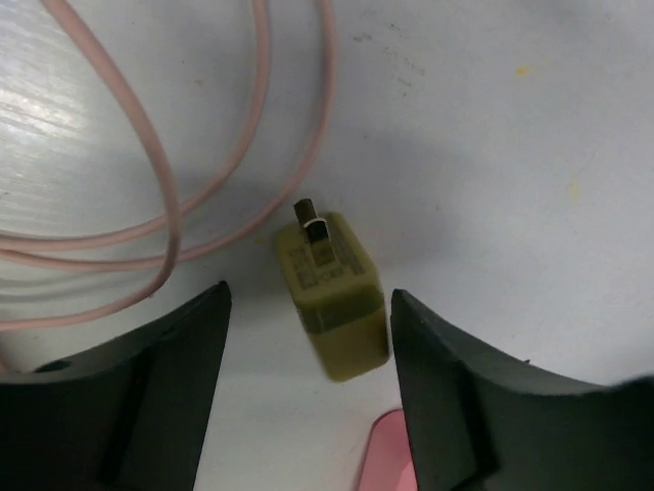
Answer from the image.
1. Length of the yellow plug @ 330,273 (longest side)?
62 mm.
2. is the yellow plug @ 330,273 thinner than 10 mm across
No.
